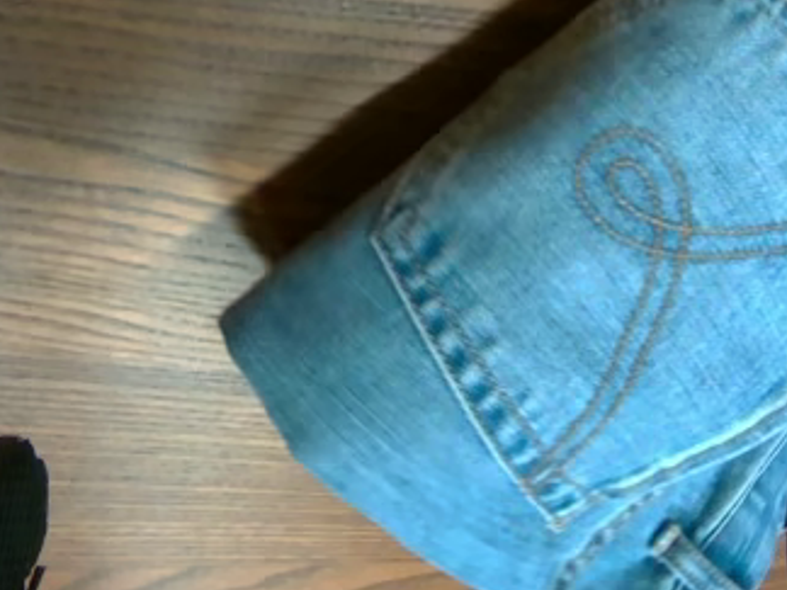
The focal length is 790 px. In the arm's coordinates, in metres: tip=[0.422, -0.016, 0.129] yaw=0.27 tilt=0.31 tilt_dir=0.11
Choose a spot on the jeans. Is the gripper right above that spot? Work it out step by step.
Jeans: at (562, 350)
Spot straight below the gripper: (262, 91)
Error right in the picture ≈ 0.059 m
Error up in the picture ≈ -0.049 m
Picture right, in the arm's axes = (cos(yaw), sin(yaw)) = (cos(0.27), sin(0.27)) = (0.964, 0.267)
Picture up, in the arm's axes = (-sin(yaw), cos(yaw)) = (-0.267, 0.964)
Move = error right · picture right + error up · picture up = 0.059 · (0.964, 0.267) + (-0.049) · (-0.267, 0.964) = (0.070, -0.031) m
Goal = tip + move = (0.422, -0.016) + (0.070, -0.031) = (0.492, -0.047) m
Distance to move = √(0.070² + (-0.031)²) = 0.077 m
Lined up (within 0.02 m)? 0.077 ≥ 0.02, so no
